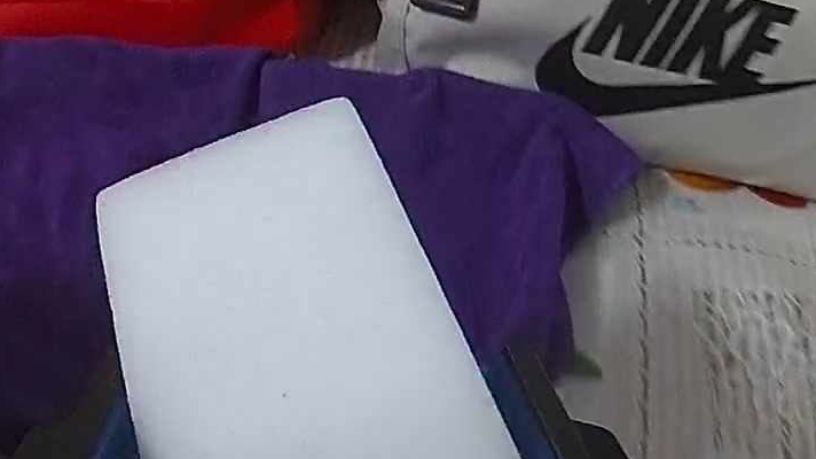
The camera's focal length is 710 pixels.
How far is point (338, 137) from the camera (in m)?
0.122
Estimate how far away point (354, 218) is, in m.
0.111
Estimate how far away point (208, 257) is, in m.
0.111
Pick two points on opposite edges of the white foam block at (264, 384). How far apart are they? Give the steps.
Physical size ≈ 4.9 cm
Opposite edges: (136, 433), (452, 315)
Size in the image = √((452 − 136)² + (433 − 315)²) = 337 px
